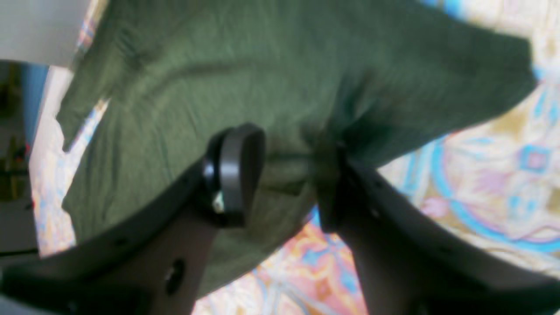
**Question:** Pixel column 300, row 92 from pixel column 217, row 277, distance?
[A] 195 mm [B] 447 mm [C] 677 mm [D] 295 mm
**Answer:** A

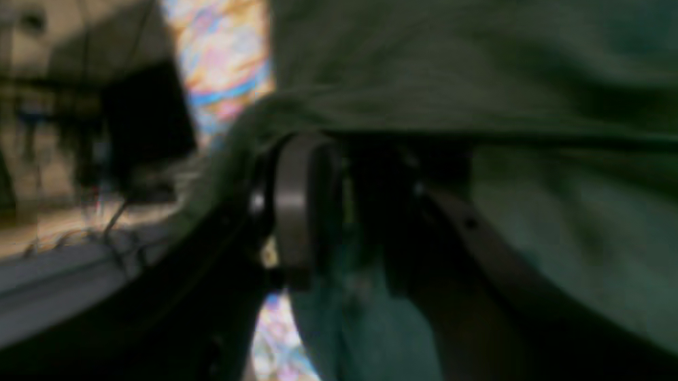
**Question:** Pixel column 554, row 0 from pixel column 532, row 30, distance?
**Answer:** 18 mm

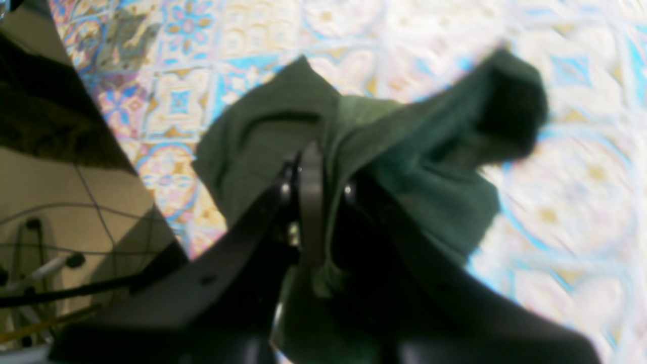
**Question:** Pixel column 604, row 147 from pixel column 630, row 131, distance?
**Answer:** 19 mm

